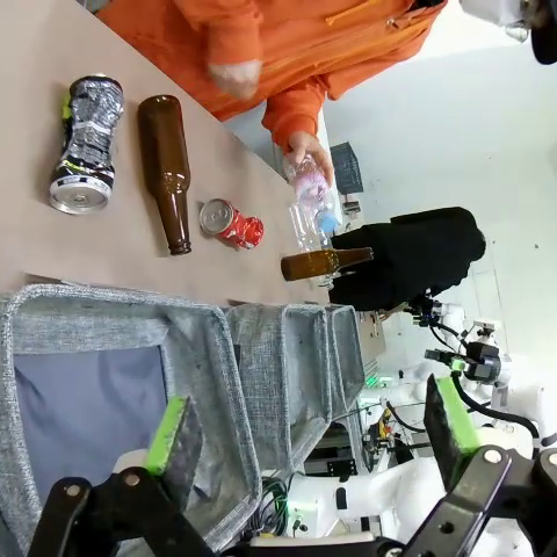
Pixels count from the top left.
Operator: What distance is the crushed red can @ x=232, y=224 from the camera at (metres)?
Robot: 0.590 metres
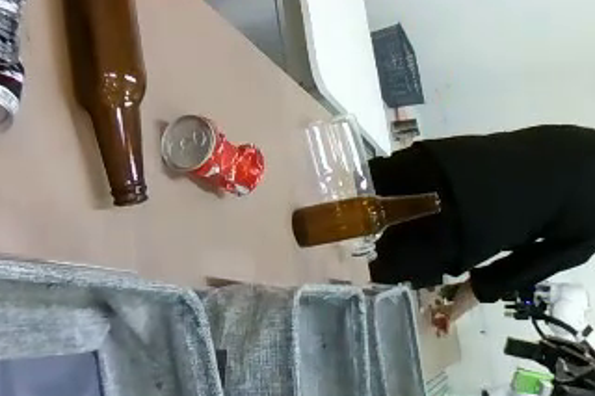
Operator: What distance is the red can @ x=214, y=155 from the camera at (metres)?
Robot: 0.589 metres
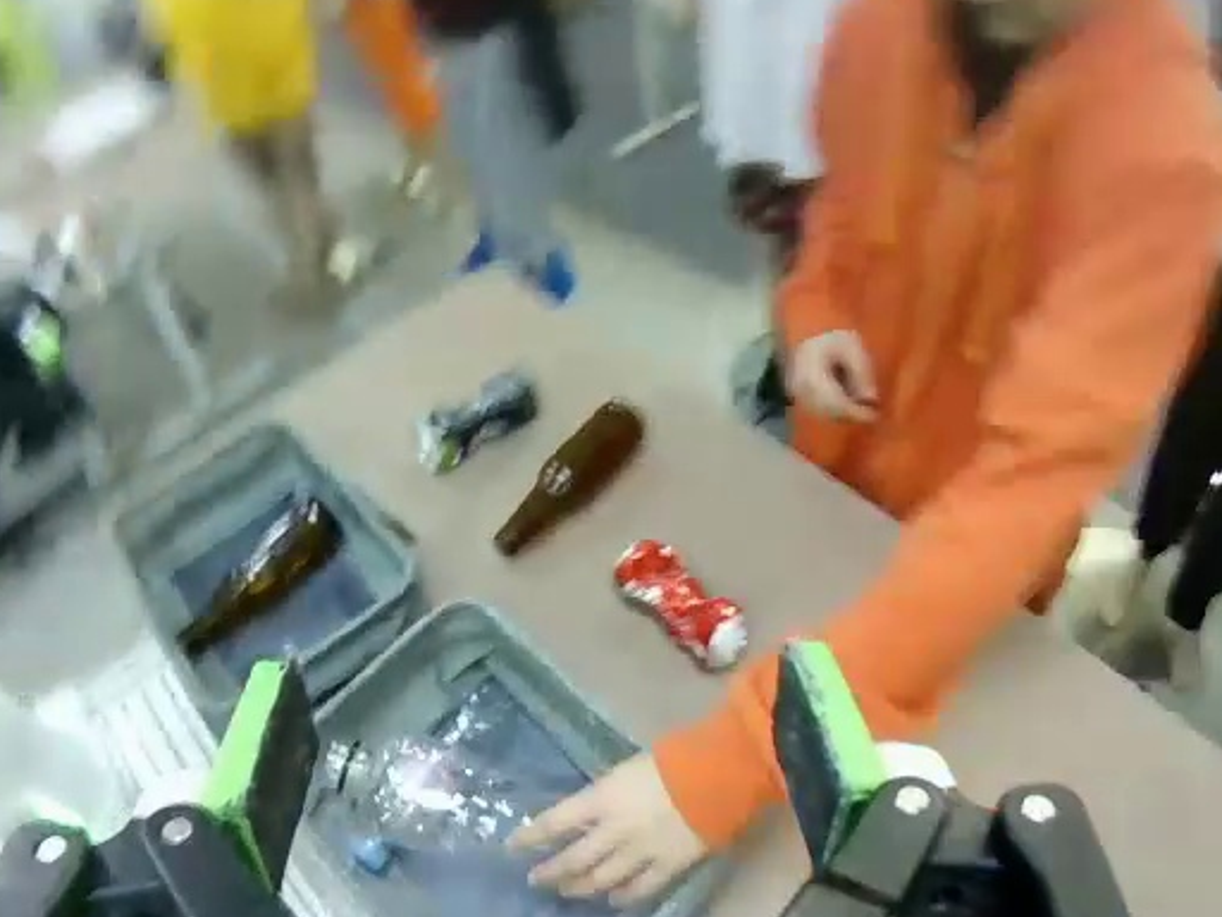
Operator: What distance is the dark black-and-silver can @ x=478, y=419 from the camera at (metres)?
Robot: 0.887 metres
